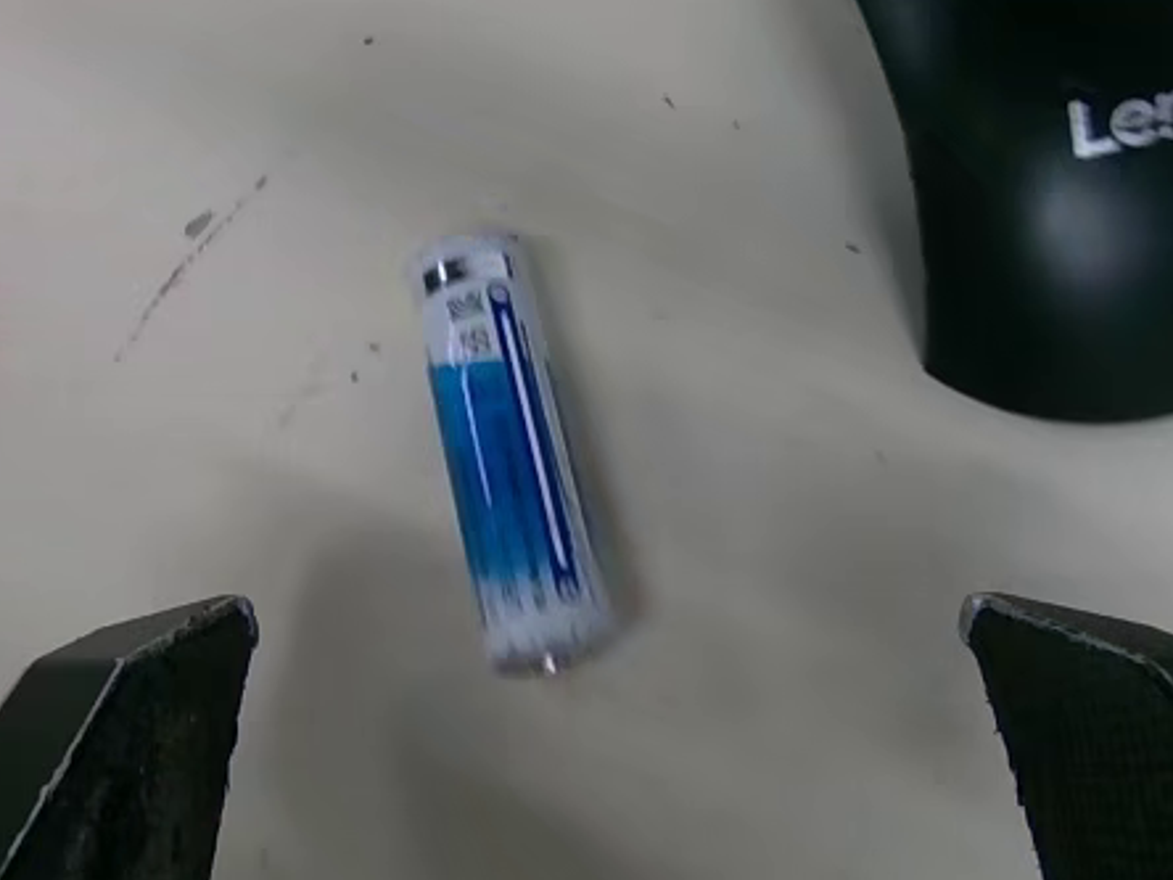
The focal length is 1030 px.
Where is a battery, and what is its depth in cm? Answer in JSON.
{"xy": [513, 450], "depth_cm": 11.7}
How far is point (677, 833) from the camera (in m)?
0.11
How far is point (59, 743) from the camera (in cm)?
6.4
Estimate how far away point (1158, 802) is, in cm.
7.1
